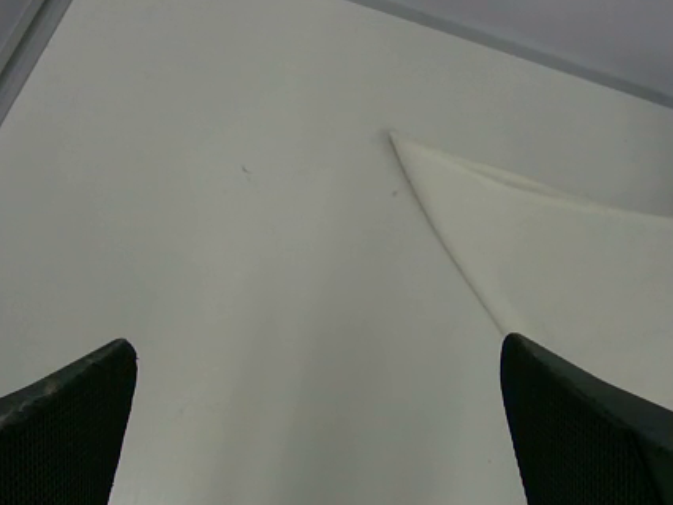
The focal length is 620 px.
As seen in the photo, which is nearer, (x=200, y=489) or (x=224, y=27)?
(x=200, y=489)

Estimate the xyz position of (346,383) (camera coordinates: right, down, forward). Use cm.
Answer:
(0.7, 9.8, 46.3)

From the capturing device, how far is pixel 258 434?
0.43 metres

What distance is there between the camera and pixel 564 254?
1.813ft

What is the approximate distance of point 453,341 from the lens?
49.6 cm

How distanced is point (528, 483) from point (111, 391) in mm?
90

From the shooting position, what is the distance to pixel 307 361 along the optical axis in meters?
0.46

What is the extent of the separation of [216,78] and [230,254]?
0.17 metres

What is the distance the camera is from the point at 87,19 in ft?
1.82

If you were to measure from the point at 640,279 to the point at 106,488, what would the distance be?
0.54m

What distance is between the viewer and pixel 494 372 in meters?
0.49

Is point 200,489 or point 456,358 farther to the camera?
point 456,358

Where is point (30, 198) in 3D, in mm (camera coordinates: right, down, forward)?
(-236, -42, 472)

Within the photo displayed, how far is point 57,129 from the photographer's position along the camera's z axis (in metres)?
0.50

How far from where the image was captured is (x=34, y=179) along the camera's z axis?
1.572 feet

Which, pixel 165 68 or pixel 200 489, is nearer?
pixel 200 489

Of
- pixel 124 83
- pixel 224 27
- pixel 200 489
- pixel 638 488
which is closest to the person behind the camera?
pixel 638 488

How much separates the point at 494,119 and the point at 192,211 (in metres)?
0.30

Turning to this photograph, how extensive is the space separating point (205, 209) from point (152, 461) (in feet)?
0.65

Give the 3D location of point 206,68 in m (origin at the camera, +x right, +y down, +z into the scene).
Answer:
(-0.117, -0.165, 0.558)

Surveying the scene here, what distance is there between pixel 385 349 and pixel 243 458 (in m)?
0.14

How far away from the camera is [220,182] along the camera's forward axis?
0.51 meters

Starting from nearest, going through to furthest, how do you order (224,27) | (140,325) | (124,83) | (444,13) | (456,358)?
1. (140,325)
2. (456,358)
3. (124,83)
4. (224,27)
5. (444,13)
